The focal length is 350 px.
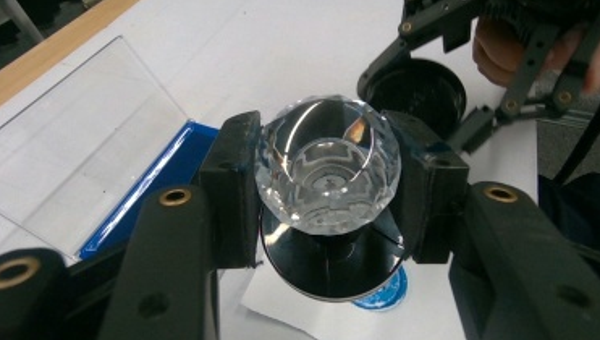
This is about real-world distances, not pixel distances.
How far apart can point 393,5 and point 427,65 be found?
0.914 ft

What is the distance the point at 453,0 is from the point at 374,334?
0.192 metres

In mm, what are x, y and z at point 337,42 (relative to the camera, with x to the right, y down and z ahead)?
(41, -141, 386)

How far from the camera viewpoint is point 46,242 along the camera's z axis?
0.257 metres

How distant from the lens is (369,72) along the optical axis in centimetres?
20.9

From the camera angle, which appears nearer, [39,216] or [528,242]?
[528,242]

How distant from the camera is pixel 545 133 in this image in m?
1.132

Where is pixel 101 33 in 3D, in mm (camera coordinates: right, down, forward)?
(-251, -173, 439)

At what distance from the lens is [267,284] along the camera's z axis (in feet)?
0.739

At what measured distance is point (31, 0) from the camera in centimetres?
169.6

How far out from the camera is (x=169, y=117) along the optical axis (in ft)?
1.086

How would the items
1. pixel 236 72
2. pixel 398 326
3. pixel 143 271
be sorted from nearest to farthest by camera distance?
pixel 143 271 < pixel 398 326 < pixel 236 72

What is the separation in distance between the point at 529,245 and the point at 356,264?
5.2 centimetres

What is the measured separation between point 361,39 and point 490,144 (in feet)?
0.605

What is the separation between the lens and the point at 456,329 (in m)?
0.200

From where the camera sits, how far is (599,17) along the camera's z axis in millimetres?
154

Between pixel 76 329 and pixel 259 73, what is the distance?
0.327m

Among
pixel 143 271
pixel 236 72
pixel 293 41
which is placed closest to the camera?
pixel 143 271

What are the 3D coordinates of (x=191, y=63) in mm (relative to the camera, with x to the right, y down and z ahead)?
(-118, -116, 382)

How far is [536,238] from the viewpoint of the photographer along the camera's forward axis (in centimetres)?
6.2

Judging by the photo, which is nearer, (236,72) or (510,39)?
(510,39)

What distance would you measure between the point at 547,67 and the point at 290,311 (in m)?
0.198
